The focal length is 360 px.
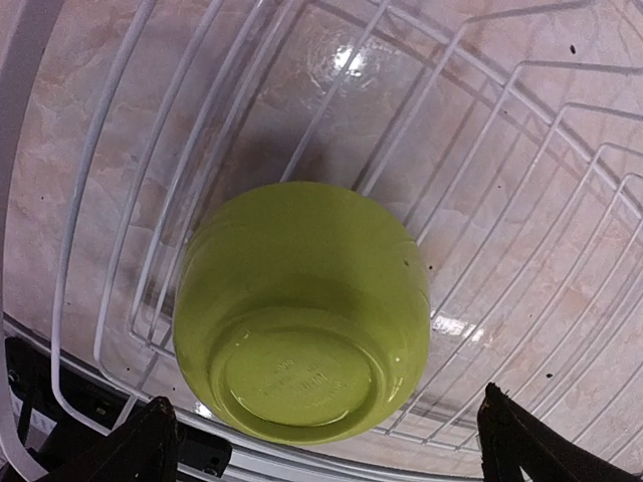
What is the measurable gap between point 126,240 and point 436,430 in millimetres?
240

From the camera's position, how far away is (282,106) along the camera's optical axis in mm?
151

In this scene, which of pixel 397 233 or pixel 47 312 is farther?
pixel 47 312

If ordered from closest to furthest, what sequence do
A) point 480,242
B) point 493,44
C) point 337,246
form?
point 337,246, point 493,44, point 480,242

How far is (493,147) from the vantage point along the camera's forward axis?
0.158 meters

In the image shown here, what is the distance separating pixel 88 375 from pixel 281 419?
0.183 m

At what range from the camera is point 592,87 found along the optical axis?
0.144 meters

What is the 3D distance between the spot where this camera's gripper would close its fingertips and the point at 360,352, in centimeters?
2.1

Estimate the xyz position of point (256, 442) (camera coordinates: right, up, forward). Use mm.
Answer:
(-47, -144, 225)

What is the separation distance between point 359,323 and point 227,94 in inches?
4.59

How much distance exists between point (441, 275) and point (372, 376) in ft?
0.309

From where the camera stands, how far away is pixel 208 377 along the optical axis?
0.106 meters

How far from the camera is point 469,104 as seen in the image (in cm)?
15.1

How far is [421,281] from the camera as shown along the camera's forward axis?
0.412 feet

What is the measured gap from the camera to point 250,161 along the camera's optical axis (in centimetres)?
16.0

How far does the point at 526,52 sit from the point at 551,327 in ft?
0.553

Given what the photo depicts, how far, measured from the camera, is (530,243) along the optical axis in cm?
17.5

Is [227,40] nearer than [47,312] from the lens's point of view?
Yes

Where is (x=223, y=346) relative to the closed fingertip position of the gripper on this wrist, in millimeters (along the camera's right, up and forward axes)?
(-31, 19, 6)

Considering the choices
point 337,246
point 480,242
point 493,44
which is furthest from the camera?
point 480,242

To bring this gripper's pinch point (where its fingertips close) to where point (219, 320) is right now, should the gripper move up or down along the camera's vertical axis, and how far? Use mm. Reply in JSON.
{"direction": "up", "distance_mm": 27}

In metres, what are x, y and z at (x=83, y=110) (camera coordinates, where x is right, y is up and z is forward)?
(-0.125, 0.068, 0.148)

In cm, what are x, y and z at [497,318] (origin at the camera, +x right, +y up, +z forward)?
(10.5, -4.6, 19.2)

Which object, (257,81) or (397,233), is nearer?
(397,233)

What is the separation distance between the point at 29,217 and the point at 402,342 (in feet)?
0.717

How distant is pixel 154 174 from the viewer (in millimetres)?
161

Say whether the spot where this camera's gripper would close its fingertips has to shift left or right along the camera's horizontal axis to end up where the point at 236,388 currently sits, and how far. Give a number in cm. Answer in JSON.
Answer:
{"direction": "left", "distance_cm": 2.9}
